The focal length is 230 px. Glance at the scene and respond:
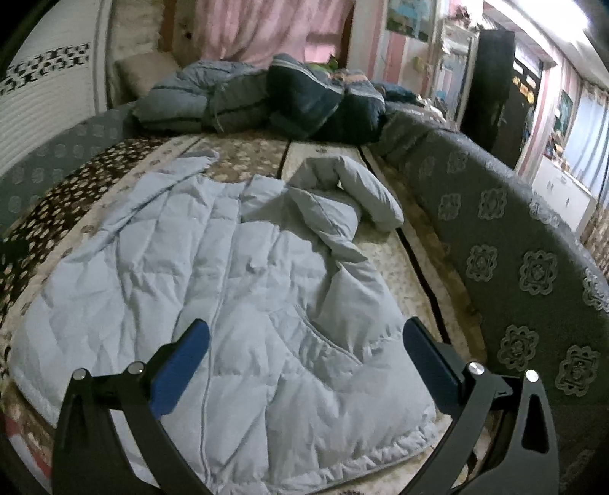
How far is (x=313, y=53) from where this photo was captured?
5.028 feet

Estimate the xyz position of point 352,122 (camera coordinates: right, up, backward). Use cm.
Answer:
(20.9, 56.6, -91.0)

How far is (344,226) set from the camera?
16.19 inches

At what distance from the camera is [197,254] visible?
0.346 meters

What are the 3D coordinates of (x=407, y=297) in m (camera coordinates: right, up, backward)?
(0.178, -0.080, -0.374)

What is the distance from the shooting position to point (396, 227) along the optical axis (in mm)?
485

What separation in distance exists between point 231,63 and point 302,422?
5.856 feet

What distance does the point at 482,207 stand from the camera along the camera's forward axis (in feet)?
1.226

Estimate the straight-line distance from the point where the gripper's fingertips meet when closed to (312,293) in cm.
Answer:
21.4

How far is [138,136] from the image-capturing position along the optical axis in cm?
98.3

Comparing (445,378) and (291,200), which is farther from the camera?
(291,200)

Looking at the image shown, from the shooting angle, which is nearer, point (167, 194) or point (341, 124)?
point (167, 194)

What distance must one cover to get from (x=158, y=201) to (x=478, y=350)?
70.0cm

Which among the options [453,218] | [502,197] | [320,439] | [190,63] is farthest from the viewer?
[190,63]

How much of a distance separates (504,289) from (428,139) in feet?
1.701

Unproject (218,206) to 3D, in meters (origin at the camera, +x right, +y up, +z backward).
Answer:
(-0.179, 0.092, -0.460)

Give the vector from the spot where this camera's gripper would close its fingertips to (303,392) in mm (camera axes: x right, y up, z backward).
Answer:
(-2, -107, -79)

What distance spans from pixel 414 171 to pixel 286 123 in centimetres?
60.3

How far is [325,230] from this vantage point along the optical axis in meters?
0.406

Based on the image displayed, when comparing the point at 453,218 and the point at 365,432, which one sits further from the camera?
the point at 453,218

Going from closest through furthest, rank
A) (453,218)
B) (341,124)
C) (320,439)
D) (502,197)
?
(320,439) < (502,197) < (453,218) < (341,124)

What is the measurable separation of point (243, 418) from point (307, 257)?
0.848 ft

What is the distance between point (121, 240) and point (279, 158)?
58.2cm

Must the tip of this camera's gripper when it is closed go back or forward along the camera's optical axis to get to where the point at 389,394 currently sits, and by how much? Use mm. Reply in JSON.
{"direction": "forward", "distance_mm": 60}

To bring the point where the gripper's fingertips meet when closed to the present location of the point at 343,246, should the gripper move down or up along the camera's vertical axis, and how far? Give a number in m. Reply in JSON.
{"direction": "up", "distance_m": 0.044}

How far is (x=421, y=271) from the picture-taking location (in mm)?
419

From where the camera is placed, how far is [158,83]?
0.895 meters
